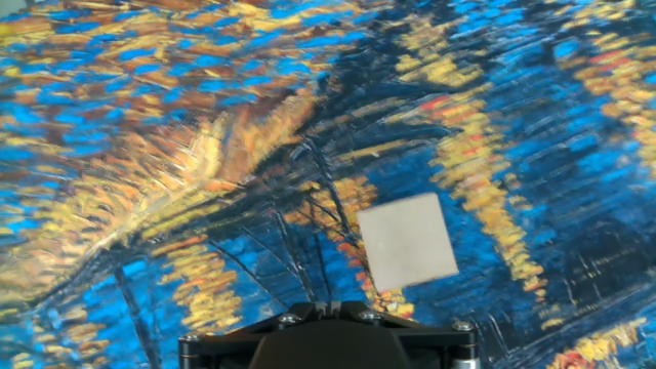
### I need the actual distance from the spot at (436, 74) to the spot at (226, 86), not the on-screen one.
1. 29.4 cm 2. 17.8 cm 3. 48.5 cm 4. 10.8 cm
2

### Could you check if the spot at (496, 208) is closer to the camera than 70 cm?
1. Yes 2. No
1

### Depth to the spot at (226, 86), please.
1. 21.1 cm 2. 11.2 cm 3. 74.2 cm 4. 39.6 cm
4

### Let me know the depth of the spot at (384, 17).
1. 15.4 cm 2. 39.1 cm 3. 24.5 cm 4. 62.3 cm
2

### How far into the scene is the spot at (436, 74), counting from the camera?
1. 26.6 cm 2. 38.8 cm
2

